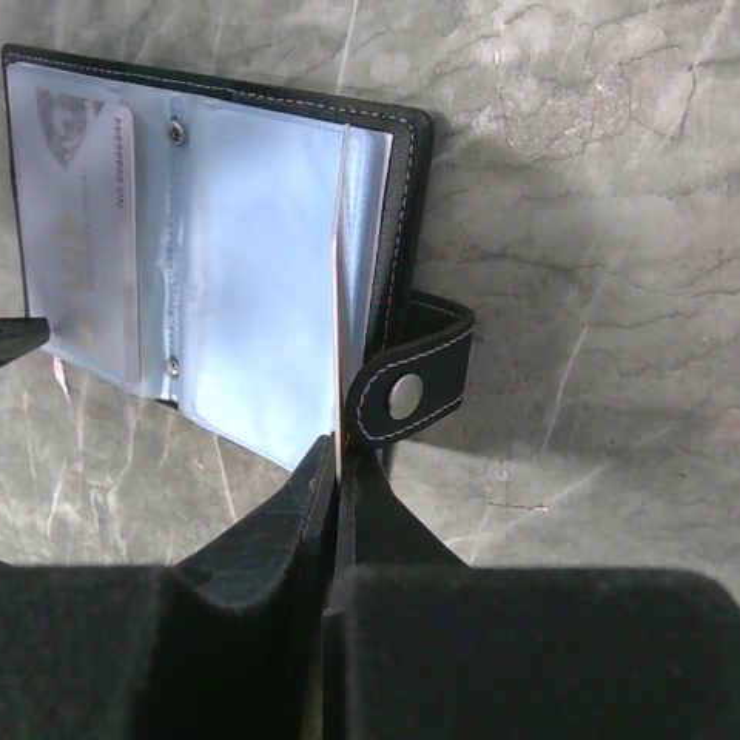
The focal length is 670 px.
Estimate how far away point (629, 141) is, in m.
0.128
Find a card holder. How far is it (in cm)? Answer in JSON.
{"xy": [187, 173], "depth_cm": 17.9}
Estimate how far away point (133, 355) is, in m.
0.211
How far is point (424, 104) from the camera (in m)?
0.148
